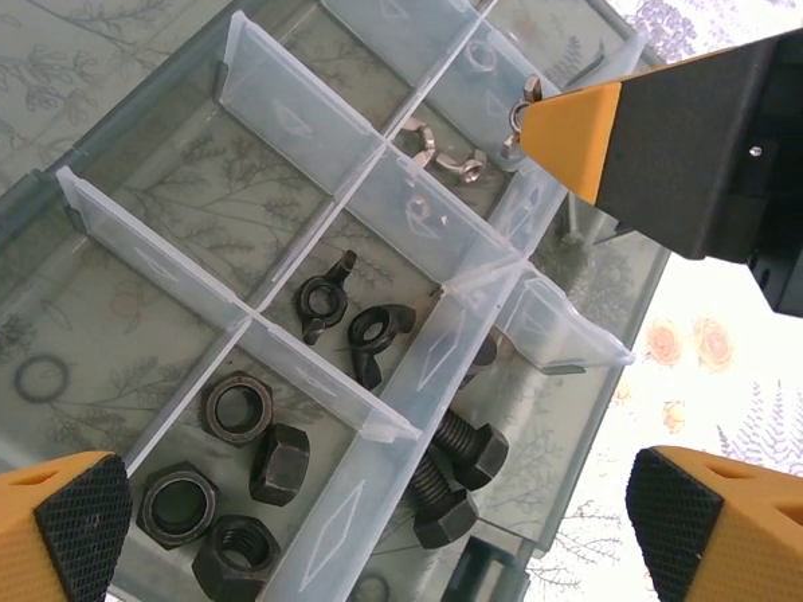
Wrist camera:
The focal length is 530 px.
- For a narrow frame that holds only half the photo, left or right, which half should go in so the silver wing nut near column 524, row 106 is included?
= right
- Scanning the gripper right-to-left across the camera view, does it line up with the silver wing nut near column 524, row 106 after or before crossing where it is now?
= before
